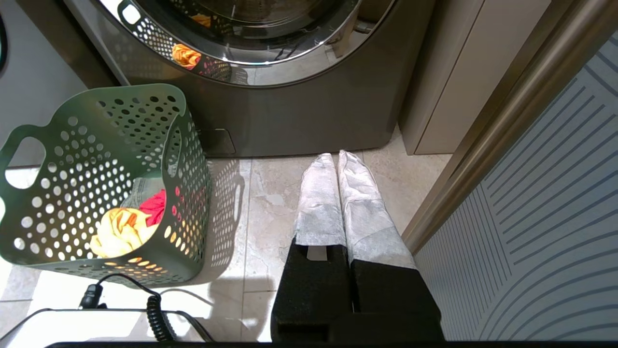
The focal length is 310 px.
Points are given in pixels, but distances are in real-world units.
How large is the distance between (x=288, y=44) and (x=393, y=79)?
0.25 metres

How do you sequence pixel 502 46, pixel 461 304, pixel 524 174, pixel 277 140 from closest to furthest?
pixel 524 174
pixel 461 304
pixel 502 46
pixel 277 140

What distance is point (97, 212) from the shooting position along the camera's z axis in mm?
726

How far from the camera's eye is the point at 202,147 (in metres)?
0.88

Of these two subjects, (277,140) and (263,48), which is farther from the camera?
(277,140)

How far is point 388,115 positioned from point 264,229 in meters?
0.44

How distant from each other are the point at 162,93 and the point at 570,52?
0.70 metres

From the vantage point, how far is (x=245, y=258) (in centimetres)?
79.2

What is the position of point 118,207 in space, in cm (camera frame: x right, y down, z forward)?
(-50.1, 9.2, 79.3)

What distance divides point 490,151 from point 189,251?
59.2cm

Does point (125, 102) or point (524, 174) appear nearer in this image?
point (524, 174)

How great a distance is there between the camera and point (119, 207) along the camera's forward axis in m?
0.72

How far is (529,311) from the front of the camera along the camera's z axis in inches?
14.32

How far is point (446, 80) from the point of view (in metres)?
0.69

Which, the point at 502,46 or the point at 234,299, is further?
the point at 234,299

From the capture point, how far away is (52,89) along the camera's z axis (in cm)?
70.4

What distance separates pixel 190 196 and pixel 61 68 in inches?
15.32

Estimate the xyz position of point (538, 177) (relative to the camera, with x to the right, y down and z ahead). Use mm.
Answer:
(232, 6, 322)

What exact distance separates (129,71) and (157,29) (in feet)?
0.52

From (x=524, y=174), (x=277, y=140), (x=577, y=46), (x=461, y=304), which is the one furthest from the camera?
(x=277, y=140)

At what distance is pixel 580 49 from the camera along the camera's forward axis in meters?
0.24

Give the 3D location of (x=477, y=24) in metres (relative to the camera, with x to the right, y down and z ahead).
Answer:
(0.303, -0.272, 0.579)

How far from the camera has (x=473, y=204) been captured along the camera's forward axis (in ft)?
1.48
